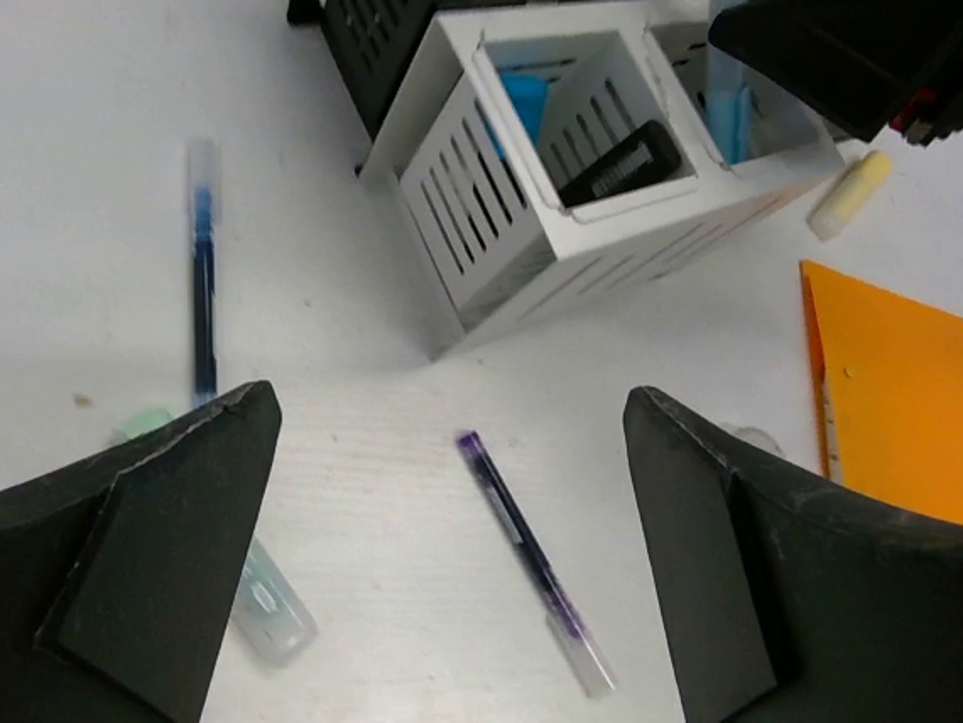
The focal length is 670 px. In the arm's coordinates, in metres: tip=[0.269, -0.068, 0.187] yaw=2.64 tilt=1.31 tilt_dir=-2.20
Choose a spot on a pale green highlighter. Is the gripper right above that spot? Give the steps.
Pale green highlighter: at (266, 597)
Going straight down, the gripper lands at: (291, 497)
Gap right in the image ≈ -0.007 m
Gap up in the image ≈ -0.041 m
Image right, in the arm's axes = (cos(yaw), sin(yaw)) = (cos(2.64), sin(2.64)) = (-0.877, 0.481)
Image up, in the arm's axes = (-sin(yaw), cos(yaw)) = (-0.481, -0.877)
Move = gap right × image right + gap up × image up = -0.007 × (-0.877, 0.481) + (-0.041) × (-0.481, -0.877) = (0.026, 0.033) m
New position = tip + move = (0.269, -0.068) + (0.026, 0.033) = (0.295, -0.035) m
Length of the move = √(0.026² + 0.033²) = 0.042 m
Lined up (within 0.02 m)? 0.042 ≥ 0.02, so no
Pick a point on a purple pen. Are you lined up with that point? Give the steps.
Purple pen: at (527, 554)
Going straight down, the gripper lands at: (291, 497)
Gap right in the image ≈ 0.116 m
Gap up in the image ≈ -0.020 m
Image right, in the arm's axes = (cos(yaw), sin(yaw)) = (cos(2.64), sin(2.64)) = (-0.877, 0.481)
Image up, in the arm's axes = (-sin(yaw), cos(yaw)) = (-0.481, -0.877)
Move = gap right × image right + gap up × image up = 0.116 × (-0.877, 0.481) + (-0.020) × (-0.481, -0.877) = (-0.092, 0.073) m
New position = tip + move = (0.269, -0.068) + (-0.092, 0.073) = (0.177, 0.005) m
Length of the move = √((-0.092)² + 0.073²) = 0.117 m
Lined up (within 0.02 m)? 0.117 ≥ 0.02, so no
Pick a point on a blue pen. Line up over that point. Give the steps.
Blue pen: at (203, 267)
Going straight down, the gripper lands at: (291, 497)
Gap right in the image ≈ -0.053 m
Gap up in the image ≈ 0.101 m
Image right, in the arm's axes = (cos(yaw), sin(yaw)) = (cos(2.64), sin(2.64)) = (-0.877, 0.481)
Image up, in the arm's axes = (-sin(yaw), cos(yaw)) = (-0.481, -0.877)
Move = gap right × image right + gap up × image up = -0.053 × (-0.877, 0.481) + 0.101 × (-0.481, -0.877) = (-0.002, -0.114) m
New position = tip + move = (0.269, -0.068) + (-0.002, -0.114) = (0.267, -0.182) m
Length of the move = √((-0.002)² + (-0.114)²) = 0.114 m
Lined up to begin with (within 0.02 m)? 0.114 ≥ 0.02, so no
